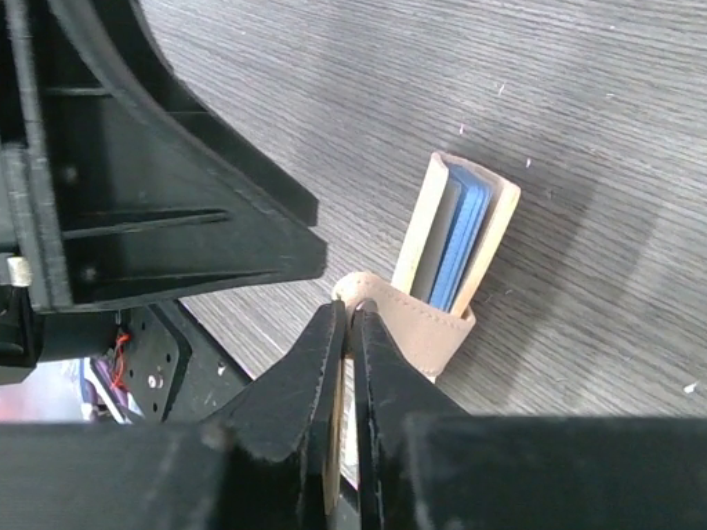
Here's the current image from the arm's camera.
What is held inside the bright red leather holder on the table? The leather holder is not red but a pale beige, and it holds cards, including a blue one.
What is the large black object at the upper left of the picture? A black plastic mechanical part
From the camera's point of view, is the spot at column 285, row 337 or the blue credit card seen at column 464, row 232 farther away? the spot at column 285, row 337
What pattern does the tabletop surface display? The tabletop displays a streaked, wood-grain-like pattern of fine lines.
